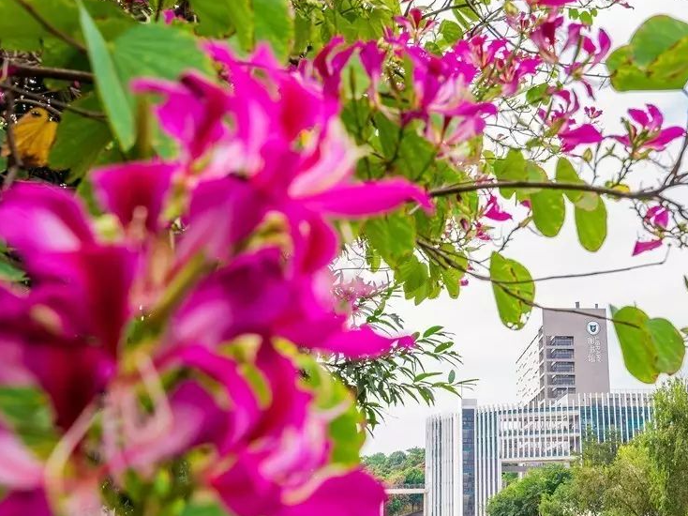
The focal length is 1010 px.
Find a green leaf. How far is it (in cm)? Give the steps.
Location: (108, 83)
Edge pixels: (79, 3), (129, 147)
Size in pixels = sqrt((129 - 79)^2 + (147 - 3)^2) = 152 px
Real size ≈ 11.8 cm
Distance from the camera = focal length * real size / size in pixels = 1010 * 11.8 / 152 = 78.4 cm
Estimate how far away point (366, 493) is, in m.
0.773
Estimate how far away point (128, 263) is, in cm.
75.8
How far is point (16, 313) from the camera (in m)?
0.756
